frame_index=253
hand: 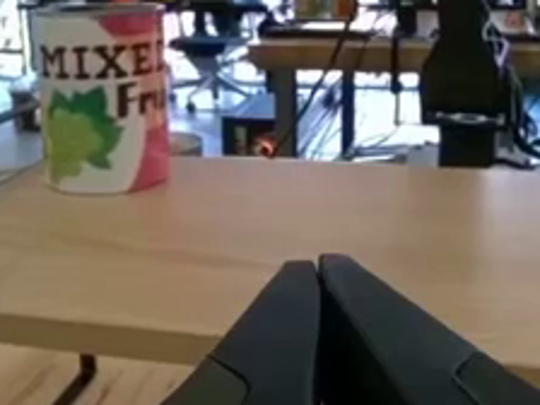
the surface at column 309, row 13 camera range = 93 inches.
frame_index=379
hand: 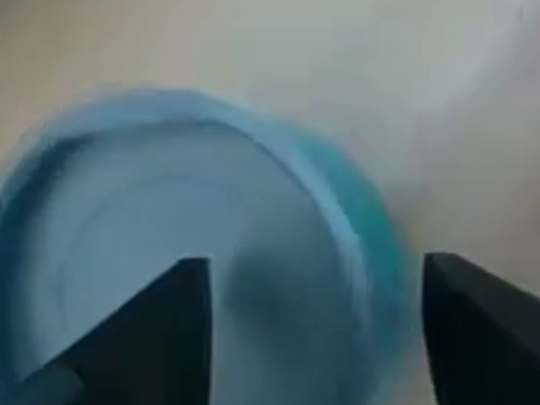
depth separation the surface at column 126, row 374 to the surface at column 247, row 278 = 2 inches.
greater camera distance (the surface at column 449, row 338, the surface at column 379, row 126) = The surface at column 379, row 126.
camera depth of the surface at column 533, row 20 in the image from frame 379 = 5 inches.
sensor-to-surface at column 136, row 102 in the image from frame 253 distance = 14 inches.
